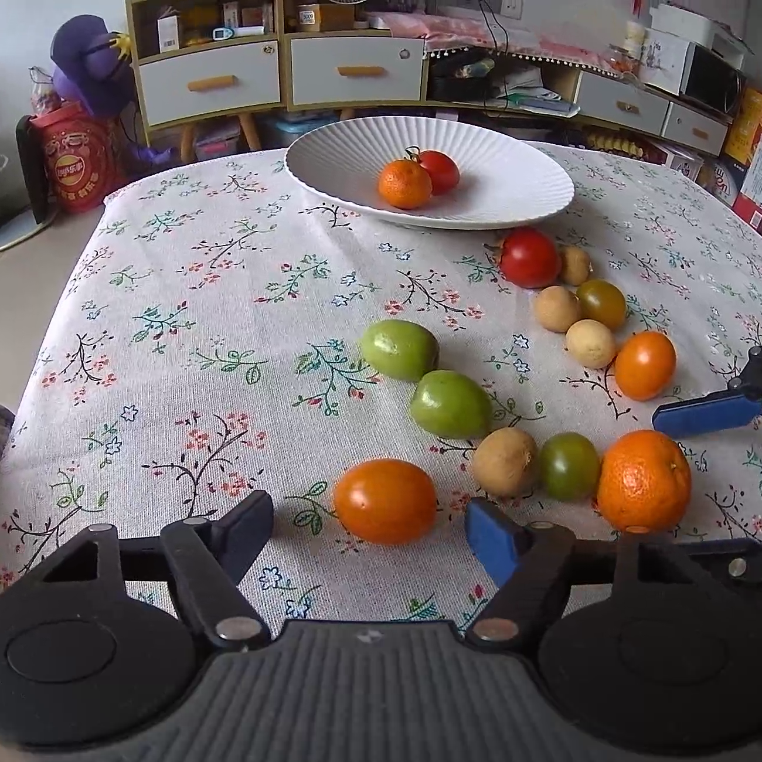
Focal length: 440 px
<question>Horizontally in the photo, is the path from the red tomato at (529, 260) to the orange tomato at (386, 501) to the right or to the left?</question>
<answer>left</answer>
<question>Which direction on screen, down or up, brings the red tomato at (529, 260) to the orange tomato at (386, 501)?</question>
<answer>down</answer>
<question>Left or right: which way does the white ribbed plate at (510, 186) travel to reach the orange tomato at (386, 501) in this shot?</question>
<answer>left</answer>
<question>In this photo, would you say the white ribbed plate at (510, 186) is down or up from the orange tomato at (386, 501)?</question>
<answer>up</answer>
